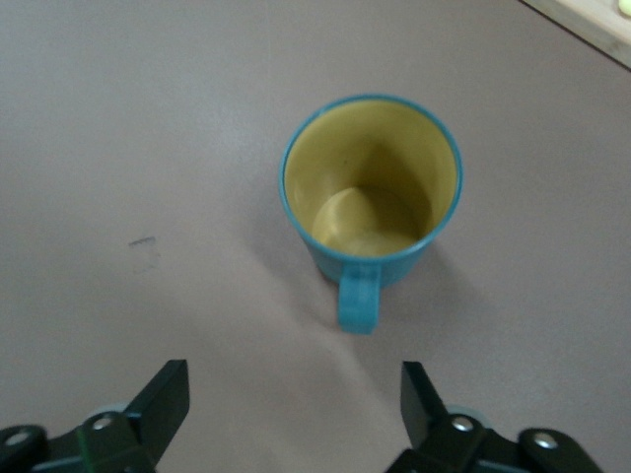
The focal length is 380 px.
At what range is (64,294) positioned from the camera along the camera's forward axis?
27.0 cm

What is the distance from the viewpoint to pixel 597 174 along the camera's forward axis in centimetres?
25.9

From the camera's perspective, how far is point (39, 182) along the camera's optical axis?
30.0 centimetres

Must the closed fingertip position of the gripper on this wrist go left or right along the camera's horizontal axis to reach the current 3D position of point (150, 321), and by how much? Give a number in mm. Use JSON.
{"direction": "left", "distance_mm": 104}

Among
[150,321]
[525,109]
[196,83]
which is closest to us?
[150,321]

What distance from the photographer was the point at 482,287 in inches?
9.62

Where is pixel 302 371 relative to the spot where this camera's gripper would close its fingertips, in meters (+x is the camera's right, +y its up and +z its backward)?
(0.000, -0.020, -0.076)

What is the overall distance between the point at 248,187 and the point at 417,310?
5.77 inches

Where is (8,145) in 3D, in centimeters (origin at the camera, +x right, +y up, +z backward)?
(-25.7, 7.9, -31.4)

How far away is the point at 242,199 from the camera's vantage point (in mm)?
279

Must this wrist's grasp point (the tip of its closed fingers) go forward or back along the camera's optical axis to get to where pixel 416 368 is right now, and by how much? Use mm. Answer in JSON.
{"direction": "back", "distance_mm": 21}

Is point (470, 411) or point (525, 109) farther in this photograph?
point (525, 109)

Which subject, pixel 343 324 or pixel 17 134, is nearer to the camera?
pixel 343 324

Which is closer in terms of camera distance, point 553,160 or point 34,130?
point 553,160

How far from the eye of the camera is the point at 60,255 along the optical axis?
0.917 feet

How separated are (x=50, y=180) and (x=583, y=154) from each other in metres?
0.40

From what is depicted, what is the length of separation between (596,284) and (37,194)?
405mm

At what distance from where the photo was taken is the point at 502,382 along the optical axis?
22.7 cm

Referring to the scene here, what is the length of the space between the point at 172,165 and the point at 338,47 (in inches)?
6.46

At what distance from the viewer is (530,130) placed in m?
0.27

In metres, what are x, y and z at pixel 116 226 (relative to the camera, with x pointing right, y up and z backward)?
(-0.150, 0.011, -0.282)

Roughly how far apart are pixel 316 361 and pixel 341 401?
28mm

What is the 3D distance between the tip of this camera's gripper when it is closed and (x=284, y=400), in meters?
0.08

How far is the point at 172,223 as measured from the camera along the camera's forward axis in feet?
0.91

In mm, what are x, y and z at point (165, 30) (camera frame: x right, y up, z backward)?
(-136, 186, -335)

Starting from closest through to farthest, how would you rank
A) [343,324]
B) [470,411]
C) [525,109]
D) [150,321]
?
[343,324] < [470,411] < [150,321] < [525,109]

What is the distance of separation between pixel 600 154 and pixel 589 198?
36mm
